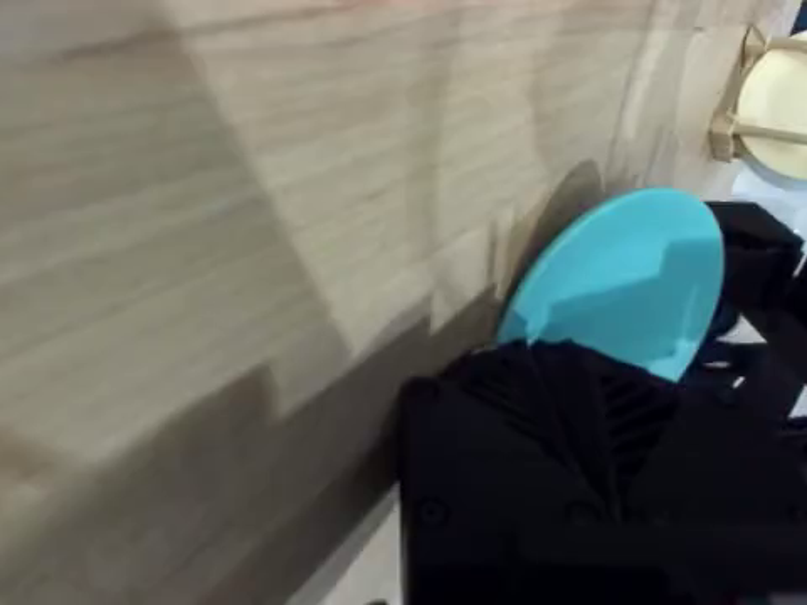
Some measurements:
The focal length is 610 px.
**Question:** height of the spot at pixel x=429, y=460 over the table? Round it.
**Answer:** 1 inch

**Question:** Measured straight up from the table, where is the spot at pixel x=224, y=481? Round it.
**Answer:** 0 inches

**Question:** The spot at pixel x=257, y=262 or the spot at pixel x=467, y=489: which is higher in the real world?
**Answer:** the spot at pixel x=467, y=489

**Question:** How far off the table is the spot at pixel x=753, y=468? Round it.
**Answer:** 3 inches

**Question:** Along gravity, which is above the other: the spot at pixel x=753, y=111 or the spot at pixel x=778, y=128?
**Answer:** the spot at pixel x=778, y=128

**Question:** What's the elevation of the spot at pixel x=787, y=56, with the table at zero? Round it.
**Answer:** 1 inch

